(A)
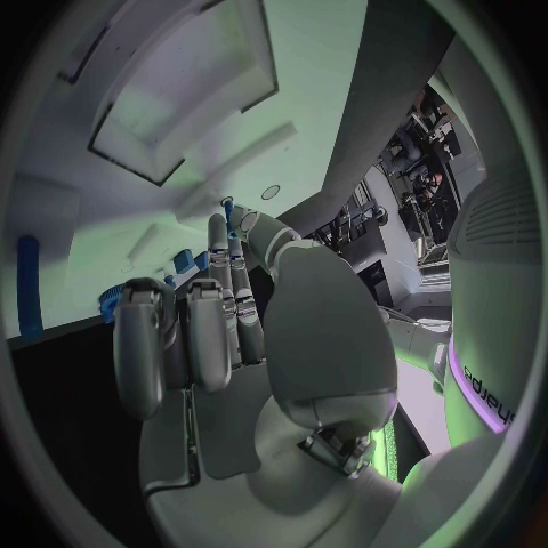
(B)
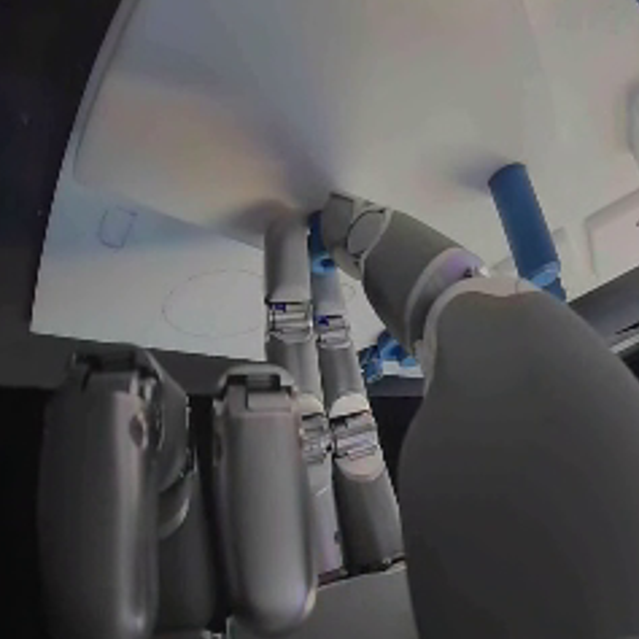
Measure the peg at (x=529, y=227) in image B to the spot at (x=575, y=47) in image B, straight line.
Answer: 54 mm
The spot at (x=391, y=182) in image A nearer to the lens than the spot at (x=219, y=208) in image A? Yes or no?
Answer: no
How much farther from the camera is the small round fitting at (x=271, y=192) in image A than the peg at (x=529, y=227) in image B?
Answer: 50 mm
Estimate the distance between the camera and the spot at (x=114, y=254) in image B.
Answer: 144 mm
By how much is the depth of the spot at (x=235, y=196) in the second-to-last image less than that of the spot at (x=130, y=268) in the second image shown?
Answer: 21 mm
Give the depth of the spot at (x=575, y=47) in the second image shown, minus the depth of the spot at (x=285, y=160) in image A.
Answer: -34 mm
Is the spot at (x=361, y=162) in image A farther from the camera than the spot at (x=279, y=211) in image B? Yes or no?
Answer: yes
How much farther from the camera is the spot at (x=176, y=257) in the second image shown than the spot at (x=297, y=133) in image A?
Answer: 59 mm
